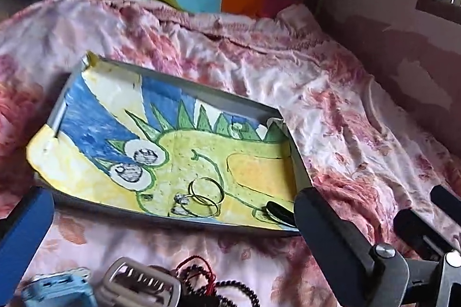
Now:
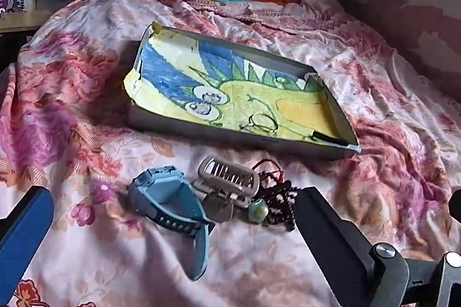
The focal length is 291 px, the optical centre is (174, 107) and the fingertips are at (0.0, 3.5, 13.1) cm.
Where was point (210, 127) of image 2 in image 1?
[135, 206]
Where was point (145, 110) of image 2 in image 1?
[51, 187]
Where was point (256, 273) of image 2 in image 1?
out of view
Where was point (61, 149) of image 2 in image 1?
out of view
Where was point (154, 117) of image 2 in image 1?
[62, 196]
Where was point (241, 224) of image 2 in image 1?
out of view
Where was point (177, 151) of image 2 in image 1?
[90, 235]
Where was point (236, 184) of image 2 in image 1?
[151, 293]
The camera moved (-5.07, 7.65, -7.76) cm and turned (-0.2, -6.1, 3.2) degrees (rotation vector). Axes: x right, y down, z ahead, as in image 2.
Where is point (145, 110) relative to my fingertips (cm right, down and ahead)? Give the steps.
Same point in image 1: (51, 187)
Lens distortion: too large to triangulate
Depth ≈ 33.6 cm
Right of the camera = (x - centre x) × depth / focal length = (145 - 174) × 33.6 / 291 = -3.3 cm
Down from the camera = (y - centre y) × depth / focal length = (110 - 107) × 33.6 / 291 = 0.3 cm
Offset = (right, down, depth) - fingertips = (-3.3, 0.3, 33.6) - (0.0, 3.5, 13.1) = (-3.3, -3.2, 20.5) cm
Would closing now pinch that exact spot? no
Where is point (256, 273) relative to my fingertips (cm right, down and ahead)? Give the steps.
Same point in image 1: out of view, so can't triangulate
Depth ≈ 19.4 cm
Right of the camera ≈ 6.5 cm
Down from the camera ≈ 13.0 cm
Offset = (right, down, depth) - fingertips = (6.5, 13.0, 19.4) - (0.0, 3.5, 13.1) = (6.5, 9.5, 6.3) cm
Would closing now pinch that exact spot? no
